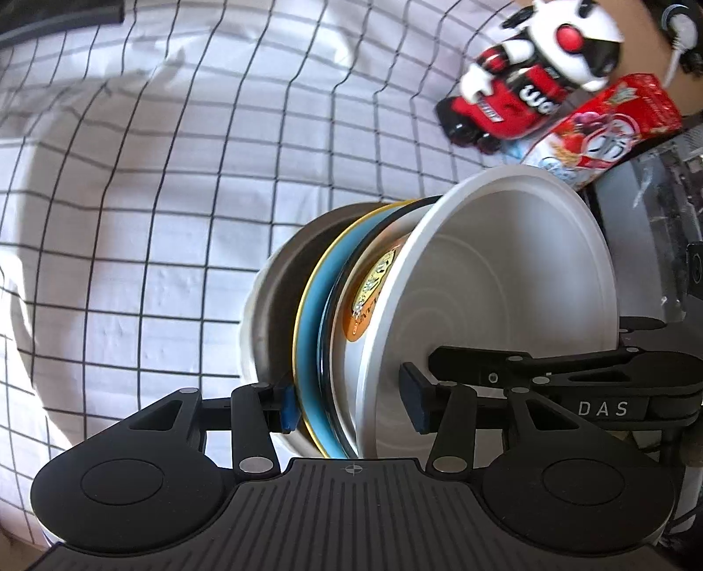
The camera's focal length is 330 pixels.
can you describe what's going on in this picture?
a black gripper is at a set of nested bowls on a white cloth with dark grid lines, with a toy figure and a shiny packet lying nearby.
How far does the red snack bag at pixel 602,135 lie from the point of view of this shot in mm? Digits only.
259
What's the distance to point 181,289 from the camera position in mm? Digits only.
215
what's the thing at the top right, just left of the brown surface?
it's a red, white and black toy figure lying on the cloth.
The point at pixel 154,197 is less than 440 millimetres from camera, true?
yes
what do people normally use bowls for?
holding or serving food
